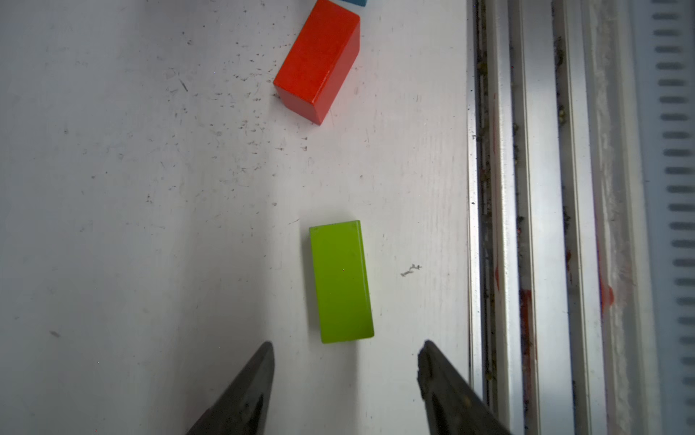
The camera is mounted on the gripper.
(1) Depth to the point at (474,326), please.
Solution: 6.4 in
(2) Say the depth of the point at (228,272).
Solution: 6.7 in
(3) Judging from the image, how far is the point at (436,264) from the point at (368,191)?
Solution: 2.5 in
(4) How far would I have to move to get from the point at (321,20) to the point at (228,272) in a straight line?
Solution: 6.5 in
